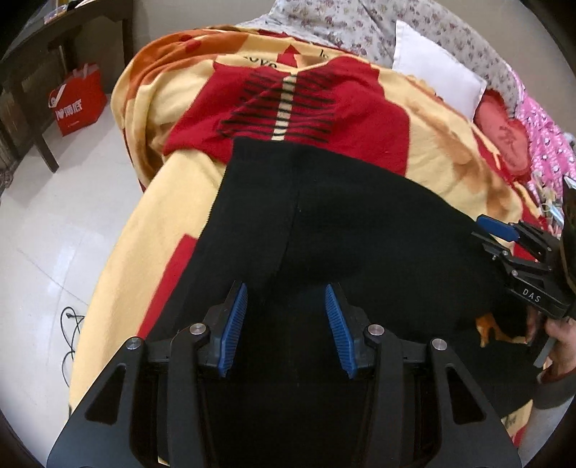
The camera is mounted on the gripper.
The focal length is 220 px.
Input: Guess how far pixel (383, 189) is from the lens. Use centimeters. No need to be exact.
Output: About 17 cm
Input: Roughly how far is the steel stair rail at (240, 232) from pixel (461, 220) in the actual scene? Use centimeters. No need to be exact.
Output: No steel stair rail in view
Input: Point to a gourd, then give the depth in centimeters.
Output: No gourd in view
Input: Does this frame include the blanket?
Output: Yes
